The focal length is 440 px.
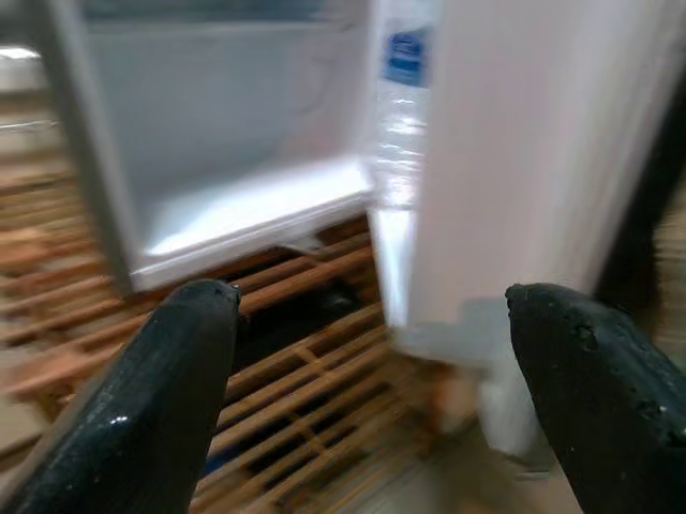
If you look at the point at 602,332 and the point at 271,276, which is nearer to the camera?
the point at 602,332

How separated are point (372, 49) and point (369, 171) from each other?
0.15 metres

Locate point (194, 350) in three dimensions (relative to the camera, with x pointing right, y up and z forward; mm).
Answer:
(-25, -17, 71)

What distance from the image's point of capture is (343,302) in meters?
0.66

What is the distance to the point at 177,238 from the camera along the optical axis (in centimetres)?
43.9

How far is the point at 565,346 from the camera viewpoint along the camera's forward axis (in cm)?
7.7

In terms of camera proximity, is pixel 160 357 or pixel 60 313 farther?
pixel 60 313

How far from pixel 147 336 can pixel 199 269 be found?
399mm

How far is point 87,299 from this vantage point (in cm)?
42.1

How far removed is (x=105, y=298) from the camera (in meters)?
0.42

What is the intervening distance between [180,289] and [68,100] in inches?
12.96

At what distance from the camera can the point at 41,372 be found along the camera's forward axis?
1.097 feet

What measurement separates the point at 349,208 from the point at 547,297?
0.47 m

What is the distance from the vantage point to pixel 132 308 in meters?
0.42

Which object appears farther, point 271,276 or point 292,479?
point 292,479

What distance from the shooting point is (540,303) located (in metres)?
0.09

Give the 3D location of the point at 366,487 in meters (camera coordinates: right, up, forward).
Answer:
(0.046, -0.484, 0.878)
